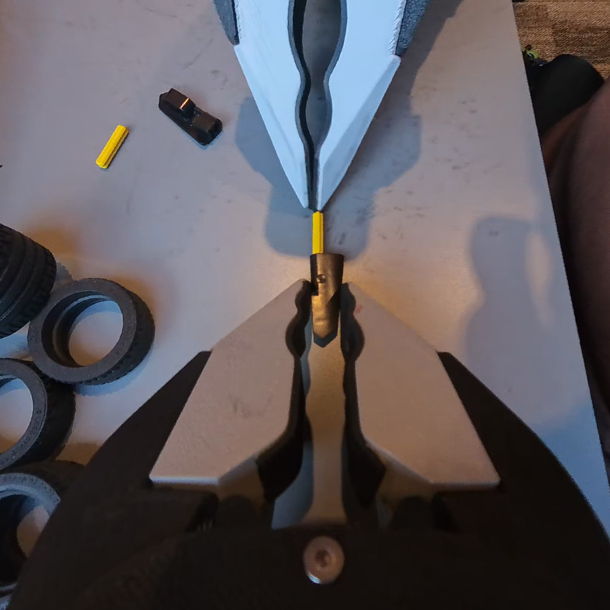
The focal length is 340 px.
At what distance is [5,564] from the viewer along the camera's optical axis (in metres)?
0.124

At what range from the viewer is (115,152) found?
17.9 cm

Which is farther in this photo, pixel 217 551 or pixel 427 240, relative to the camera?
pixel 427 240

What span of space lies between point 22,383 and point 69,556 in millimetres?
124

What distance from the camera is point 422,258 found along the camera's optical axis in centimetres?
15.7

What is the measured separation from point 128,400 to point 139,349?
0.023m

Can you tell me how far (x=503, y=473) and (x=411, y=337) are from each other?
4.4 cm

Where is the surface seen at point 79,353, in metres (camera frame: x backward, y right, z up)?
(-0.153, -0.095, -0.021)

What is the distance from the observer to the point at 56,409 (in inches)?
5.40

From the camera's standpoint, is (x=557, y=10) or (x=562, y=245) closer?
(x=562, y=245)

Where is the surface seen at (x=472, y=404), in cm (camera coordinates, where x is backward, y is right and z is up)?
(-7.6, 3.9, -2.3)

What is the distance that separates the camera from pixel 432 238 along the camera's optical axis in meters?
0.160

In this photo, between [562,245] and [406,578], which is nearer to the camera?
[406,578]

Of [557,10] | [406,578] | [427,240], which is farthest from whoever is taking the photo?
[557,10]

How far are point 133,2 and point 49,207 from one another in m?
0.130

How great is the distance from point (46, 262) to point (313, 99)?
0.146 meters

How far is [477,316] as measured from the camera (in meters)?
0.148

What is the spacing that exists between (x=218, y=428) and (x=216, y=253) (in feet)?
0.343

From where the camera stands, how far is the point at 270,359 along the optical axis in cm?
9.2

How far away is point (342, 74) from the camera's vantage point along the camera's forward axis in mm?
129

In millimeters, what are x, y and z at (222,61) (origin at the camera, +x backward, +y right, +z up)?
(-193, -43, 130)

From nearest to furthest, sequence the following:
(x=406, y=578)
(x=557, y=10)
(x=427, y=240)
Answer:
(x=406, y=578), (x=427, y=240), (x=557, y=10)

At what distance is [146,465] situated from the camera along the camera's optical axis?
6.8 centimetres
